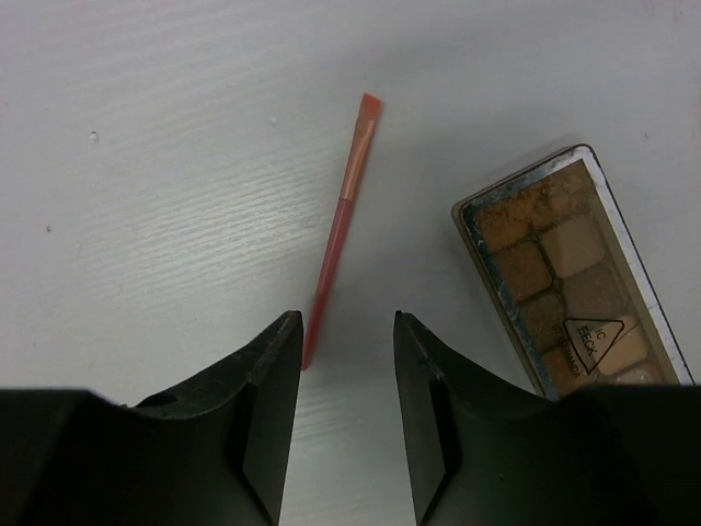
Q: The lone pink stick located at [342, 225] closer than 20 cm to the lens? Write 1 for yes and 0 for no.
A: 1
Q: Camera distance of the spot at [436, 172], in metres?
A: About 0.157 m.
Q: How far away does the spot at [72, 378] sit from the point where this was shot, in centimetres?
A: The camera is 16.7 cm from the spot at [72, 378].
